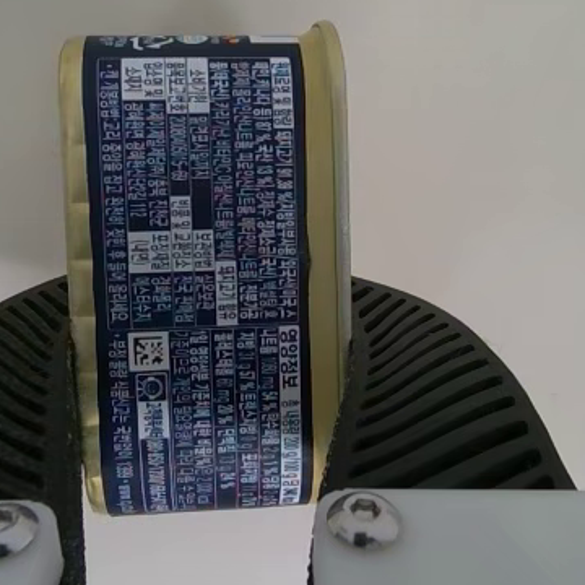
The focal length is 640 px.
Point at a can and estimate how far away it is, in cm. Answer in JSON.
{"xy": [205, 143], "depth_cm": 10.1}
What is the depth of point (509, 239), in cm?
20.2
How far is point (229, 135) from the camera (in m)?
0.101
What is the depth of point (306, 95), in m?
0.102
